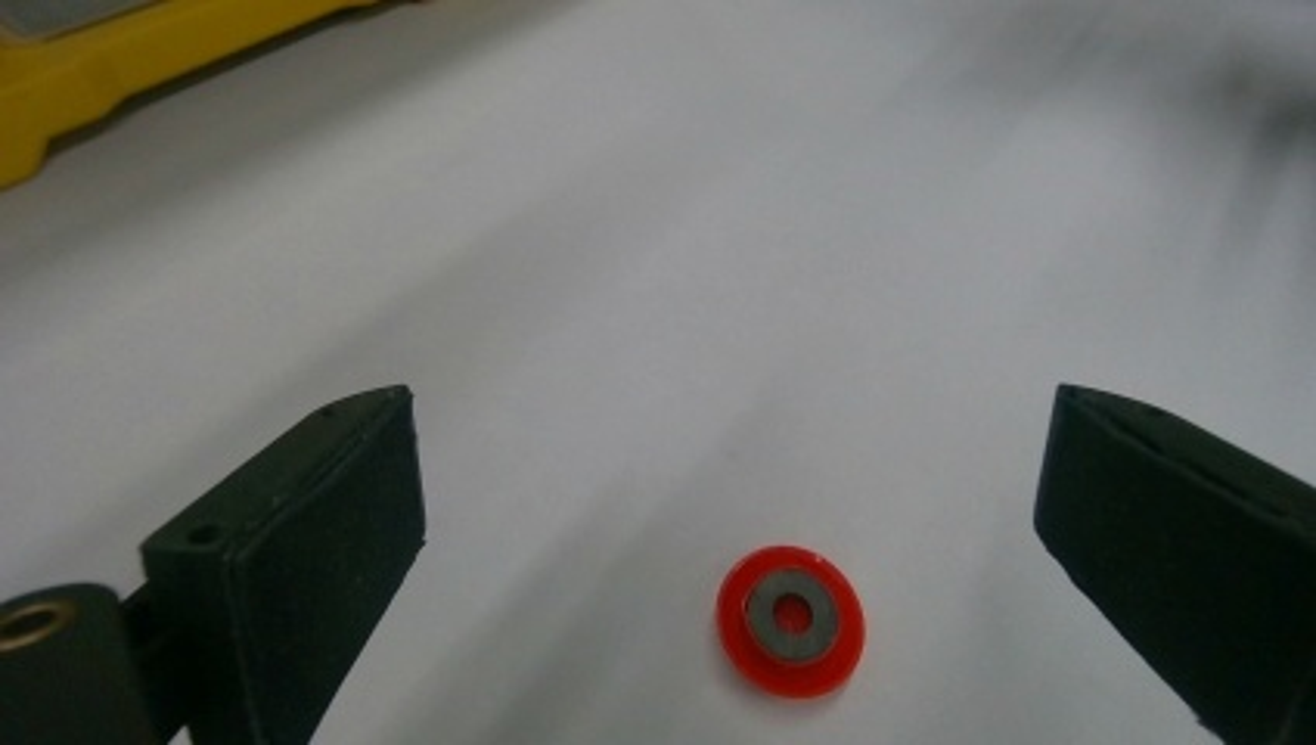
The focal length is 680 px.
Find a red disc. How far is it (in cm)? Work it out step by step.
Location: (793, 678)
Endpoints: (791, 547), (791, 696)
Apparent size = 696 − 547 = 149 px
Physical size ≈ 2.8 cm
Distance = focal length × physical size ÷ apparent size = 680 × 2.8 ÷ 149 = 12.8 cm
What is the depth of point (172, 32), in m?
0.201
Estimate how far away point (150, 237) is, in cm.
18.2
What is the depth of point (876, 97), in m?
0.249
